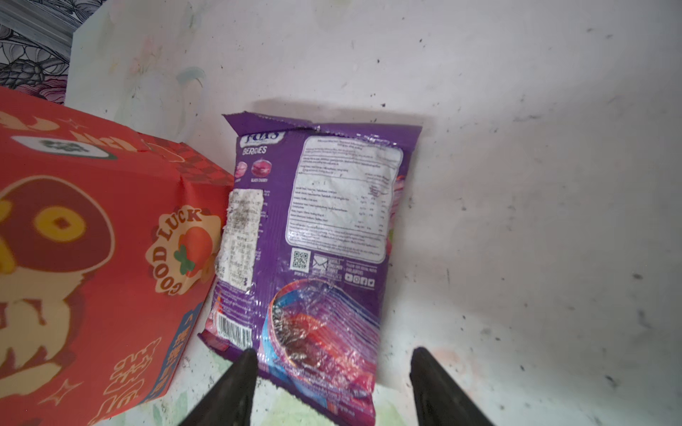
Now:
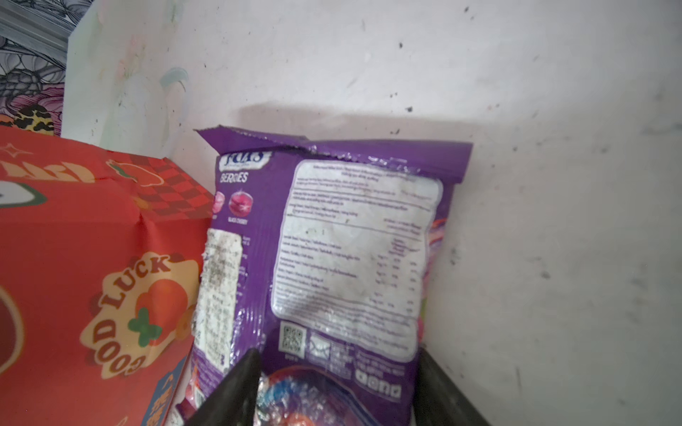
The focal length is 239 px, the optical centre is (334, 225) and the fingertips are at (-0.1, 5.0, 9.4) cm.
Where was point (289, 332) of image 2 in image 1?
[298, 255]
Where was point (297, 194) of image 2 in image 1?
[306, 159]
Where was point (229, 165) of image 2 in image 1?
[250, 142]
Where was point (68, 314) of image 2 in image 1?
[138, 236]
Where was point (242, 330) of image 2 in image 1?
[262, 256]
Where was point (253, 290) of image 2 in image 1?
[271, 227]
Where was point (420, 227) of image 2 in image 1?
[388, 179]
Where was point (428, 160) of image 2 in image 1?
[395, 136]
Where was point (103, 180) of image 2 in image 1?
[144, 152]
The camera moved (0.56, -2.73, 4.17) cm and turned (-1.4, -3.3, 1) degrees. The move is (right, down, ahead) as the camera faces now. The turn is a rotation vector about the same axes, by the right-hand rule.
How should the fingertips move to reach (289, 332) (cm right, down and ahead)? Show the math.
Same point in image 1: (298, 255)
Lens distortion: small
With the camera's turn undone = (298, 255) rotated by (1.4, 3.3, -1) degrees = (313, 249)
Parallax in y = 249 - 332 = -83 px
Pixels from centre = 249 - 225 = 24 px
Depth = (focal length × move down - pixels from centre × move ahead) / parallax = (239 × (-2.73) - 24 × 4.17) / (-83) = (-652.47 - 100.08) / (-83) = -752.55 / (-83) = 9.1 cm
Right of the camera ≈ -1.7 cm
Down from the camera ≈ 3.8 cm
From the fingertips = (right, down, depth) - fingertips = (-1.7, 3.8, 9.1) - (-0.1, 5.0, 9.4) = (-1.6, -1.2, -0.3) cm
Between the fingers? maybe
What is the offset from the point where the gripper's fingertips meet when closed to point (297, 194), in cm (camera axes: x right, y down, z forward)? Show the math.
Same point in image 1: (306, 159)
Lens distortion: small, but non-square pixels can throw off triangulation
Depth ≈ 9.7 cm
Right of the camera = (x - centre x) × depth / focal length = (297 - 334) × 9.7 / 239 = -1.5 cm
Down from the camera = (y - centre y) × depth / focal length = (194 - 225) × 9.7 / 239 = -1.3 cm
From the fingertips = (right, down, depth) - fingertips = (-1.5, -1.3, 9.7) - (-0.1, 5.0, 9.4) = (-1.4, -6.3, 0.3) cm
Between the fingers? no
